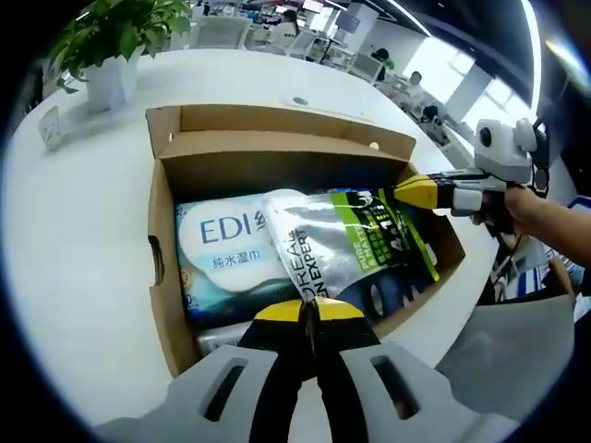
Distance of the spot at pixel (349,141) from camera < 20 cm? no
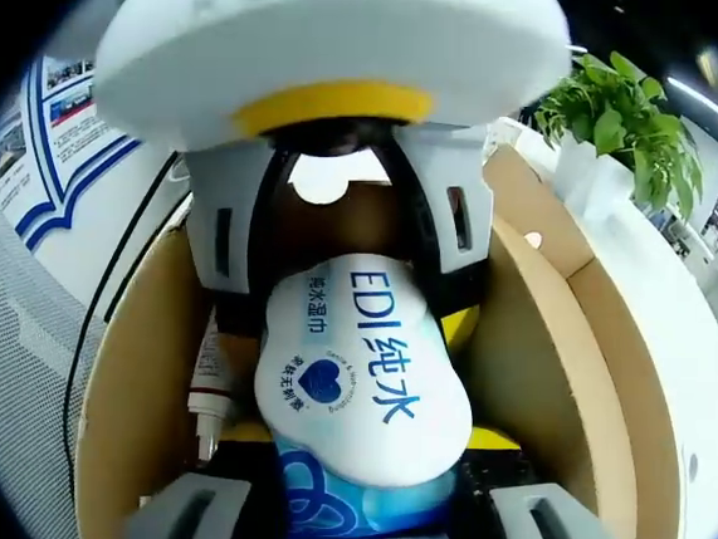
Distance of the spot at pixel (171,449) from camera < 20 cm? yes
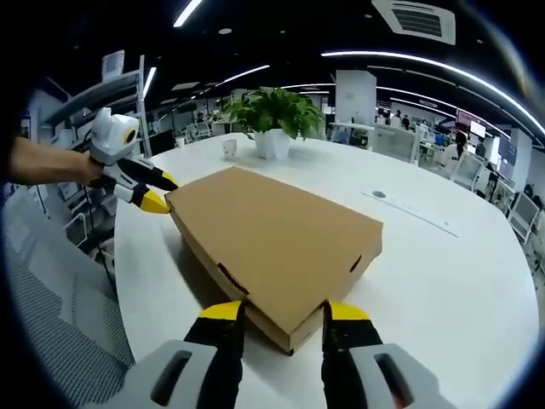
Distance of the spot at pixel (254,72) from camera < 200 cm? no
